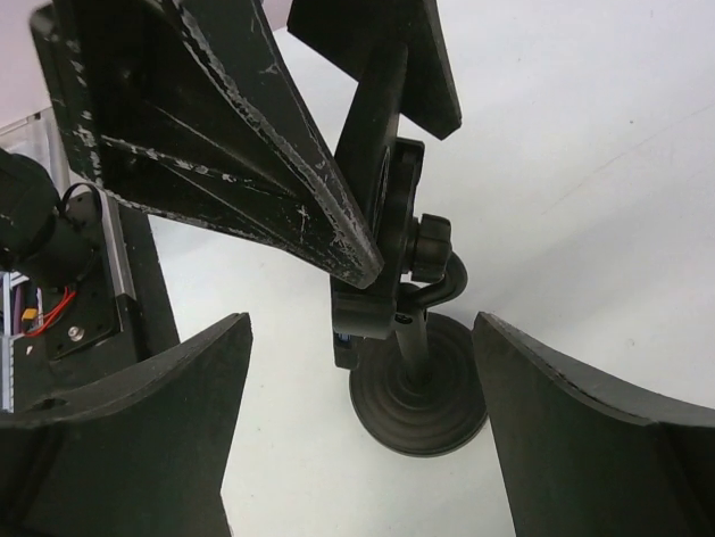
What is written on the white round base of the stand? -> The round base is black, not white, and no writing can be seen on it.
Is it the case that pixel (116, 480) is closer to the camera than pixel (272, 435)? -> Yes.
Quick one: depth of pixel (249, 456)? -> ~353 mm.
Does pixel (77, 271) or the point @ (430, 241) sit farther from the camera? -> Pixel (77, 271).
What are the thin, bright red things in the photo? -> Wires
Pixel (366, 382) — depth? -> ~350 mm.
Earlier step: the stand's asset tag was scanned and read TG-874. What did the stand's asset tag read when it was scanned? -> The asset tag read TG-874.
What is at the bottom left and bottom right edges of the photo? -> Dark gripper fingers
